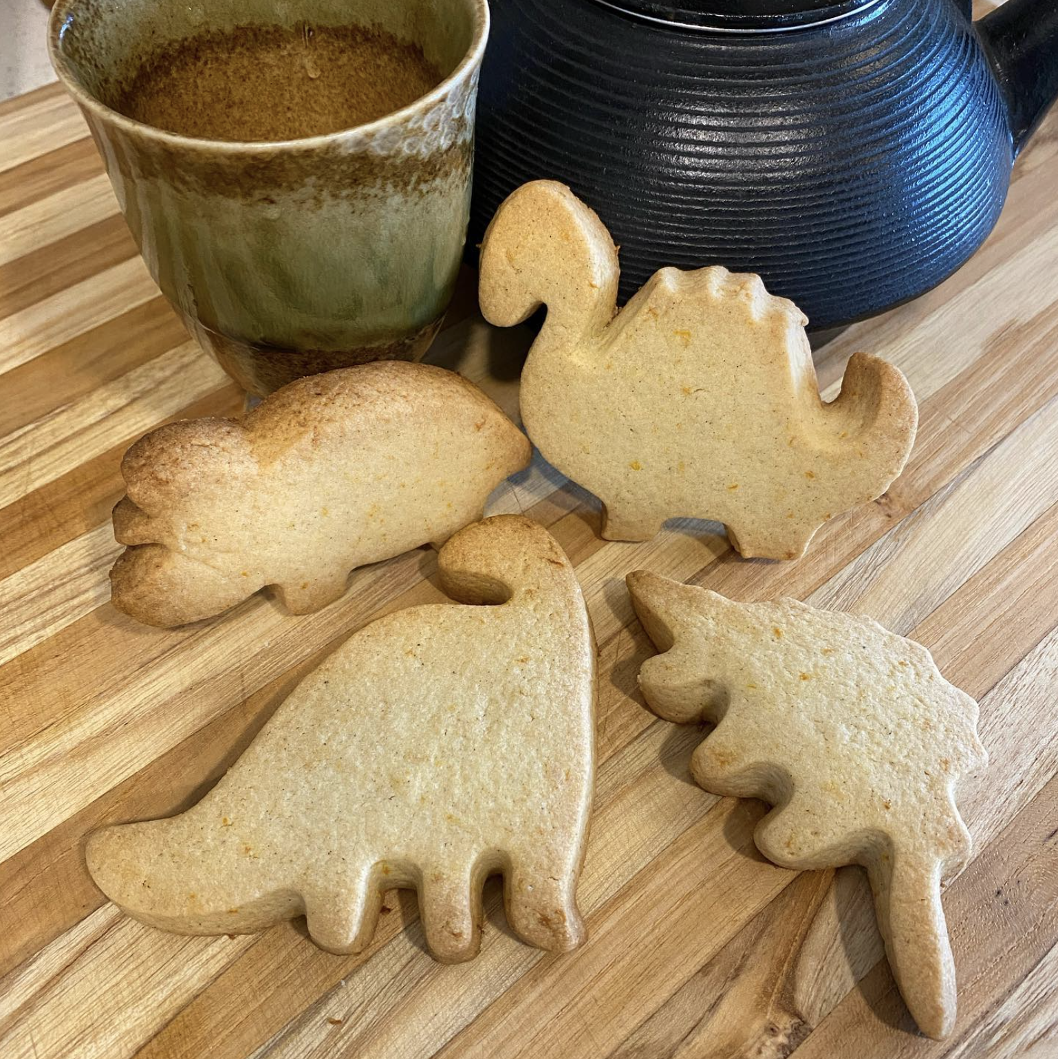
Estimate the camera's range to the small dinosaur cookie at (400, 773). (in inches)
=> Approximately 10 in.
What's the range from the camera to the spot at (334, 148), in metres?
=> It's 0.25 m away.
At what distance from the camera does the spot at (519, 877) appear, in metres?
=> 0.25 m, roughly.
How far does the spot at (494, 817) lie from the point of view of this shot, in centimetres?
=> I'd say 25 cm.
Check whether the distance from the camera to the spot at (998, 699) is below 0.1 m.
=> No
